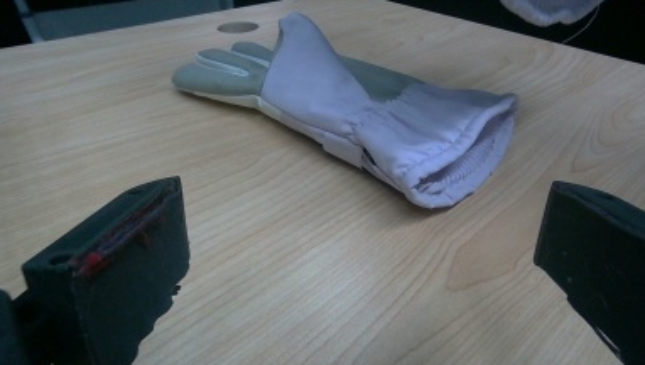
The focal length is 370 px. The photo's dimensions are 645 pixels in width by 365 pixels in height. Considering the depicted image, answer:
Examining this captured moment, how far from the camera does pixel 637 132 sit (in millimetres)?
252

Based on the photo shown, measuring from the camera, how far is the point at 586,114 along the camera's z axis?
0.273 meters

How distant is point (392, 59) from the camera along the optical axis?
361 millimetres

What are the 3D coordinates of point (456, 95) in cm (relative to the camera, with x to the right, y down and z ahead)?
(8.5, -5.5, 22.9)

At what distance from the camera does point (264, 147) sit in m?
0.235

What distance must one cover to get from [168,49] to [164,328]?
12.92 inches

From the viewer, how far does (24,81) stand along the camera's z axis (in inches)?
12.42

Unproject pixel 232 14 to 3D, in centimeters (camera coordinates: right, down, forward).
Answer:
(-12.3, -22.8, 49.7)

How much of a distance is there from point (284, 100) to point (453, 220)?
0.416 feet

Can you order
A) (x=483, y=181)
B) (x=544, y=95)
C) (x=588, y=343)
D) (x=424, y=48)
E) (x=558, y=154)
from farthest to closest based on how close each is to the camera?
(x=424, y=48)
(x=544, y=95)
(x=558, y=154)
(x=483, y=181)
(x=588, y=343)

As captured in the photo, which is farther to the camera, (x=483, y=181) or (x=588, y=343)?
(x=483, y=181)

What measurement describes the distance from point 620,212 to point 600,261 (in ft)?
0.034

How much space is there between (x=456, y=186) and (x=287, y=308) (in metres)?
0.107

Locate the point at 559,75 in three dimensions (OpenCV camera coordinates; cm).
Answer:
(21.9, -9.9, 33.3)

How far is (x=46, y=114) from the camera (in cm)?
27.0

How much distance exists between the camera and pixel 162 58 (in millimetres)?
365

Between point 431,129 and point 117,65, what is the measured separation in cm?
30.8

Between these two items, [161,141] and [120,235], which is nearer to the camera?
[120,235]

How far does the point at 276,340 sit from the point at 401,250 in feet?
0.224

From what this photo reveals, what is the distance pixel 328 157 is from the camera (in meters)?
0.228

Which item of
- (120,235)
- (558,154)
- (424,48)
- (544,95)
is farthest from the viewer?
(424,48)

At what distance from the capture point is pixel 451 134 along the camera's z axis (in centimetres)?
19.4
